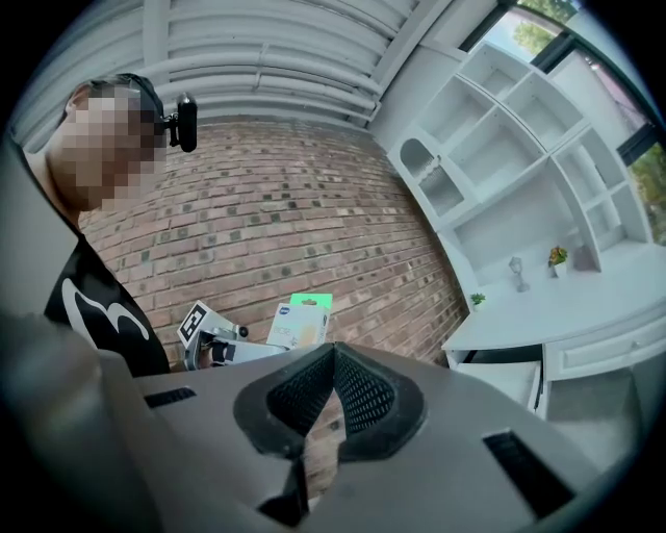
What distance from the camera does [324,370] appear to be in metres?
0.088

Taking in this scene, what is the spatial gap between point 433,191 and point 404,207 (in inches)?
10.10

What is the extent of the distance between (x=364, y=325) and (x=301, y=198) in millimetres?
625

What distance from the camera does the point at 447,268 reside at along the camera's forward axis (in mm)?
973

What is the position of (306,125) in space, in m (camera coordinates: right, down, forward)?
(-0.219, -1.108, 0.987)

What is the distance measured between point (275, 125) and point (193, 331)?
1312 millimetres

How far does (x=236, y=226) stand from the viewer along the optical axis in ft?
1.754

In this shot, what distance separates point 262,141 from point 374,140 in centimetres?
114.3

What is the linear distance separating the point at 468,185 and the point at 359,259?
0.668m

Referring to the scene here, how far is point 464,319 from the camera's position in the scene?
873 mm

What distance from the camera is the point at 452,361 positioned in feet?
1.739

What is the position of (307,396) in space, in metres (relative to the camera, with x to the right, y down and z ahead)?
(-0.015, 0.072, 0.072)

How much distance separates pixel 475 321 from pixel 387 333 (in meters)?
0.467

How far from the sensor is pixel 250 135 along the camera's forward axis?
0.735 meters

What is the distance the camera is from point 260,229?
0.569m

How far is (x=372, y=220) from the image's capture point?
0.822 metres

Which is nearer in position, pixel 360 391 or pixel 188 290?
pixel 360 391

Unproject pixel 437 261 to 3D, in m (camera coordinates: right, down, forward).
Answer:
(0.688, -0.028, 0.941)

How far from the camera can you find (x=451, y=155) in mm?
635

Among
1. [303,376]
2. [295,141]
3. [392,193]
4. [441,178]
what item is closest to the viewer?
[303,376]

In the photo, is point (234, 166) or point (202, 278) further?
point (234, 166)

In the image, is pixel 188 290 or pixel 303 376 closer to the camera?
pixel 303 376

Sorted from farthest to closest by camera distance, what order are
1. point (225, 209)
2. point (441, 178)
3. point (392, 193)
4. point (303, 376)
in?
point (392, 193), point (441, 178), point (225, 209), point (303, 376)
